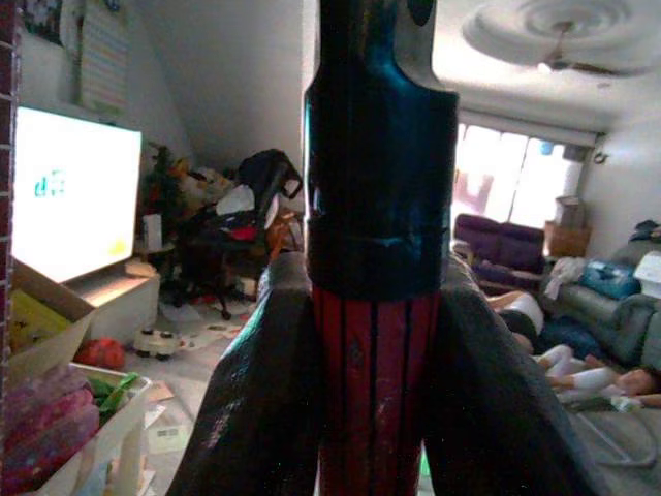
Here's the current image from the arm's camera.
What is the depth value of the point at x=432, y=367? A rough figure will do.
3 inches.
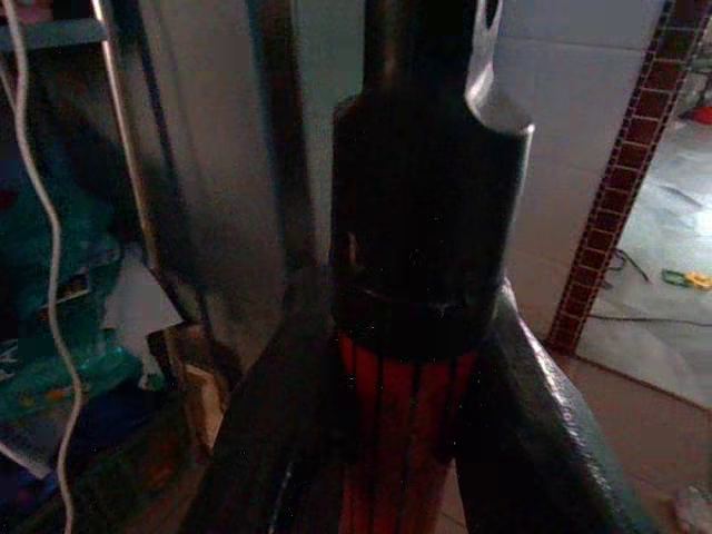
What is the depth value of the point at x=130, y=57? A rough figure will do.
22 inches.
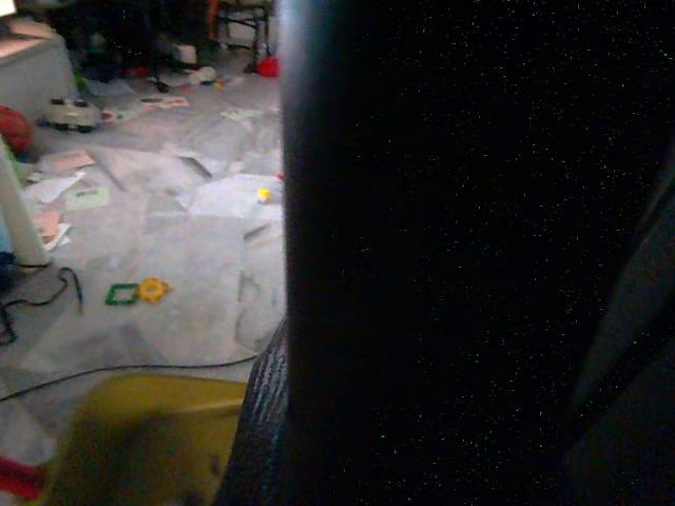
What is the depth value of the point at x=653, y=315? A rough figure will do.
14 inches.
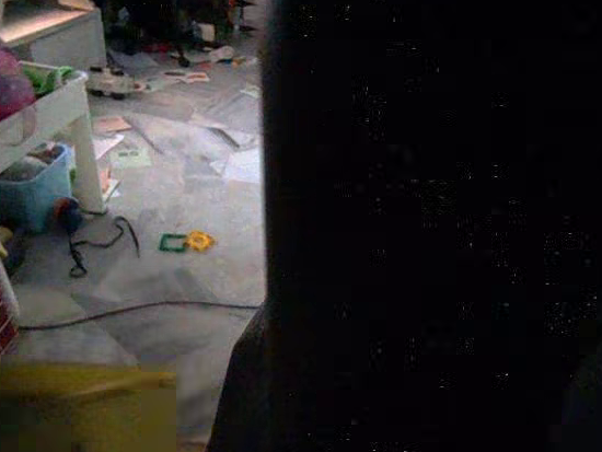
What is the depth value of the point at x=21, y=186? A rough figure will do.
43 inches.
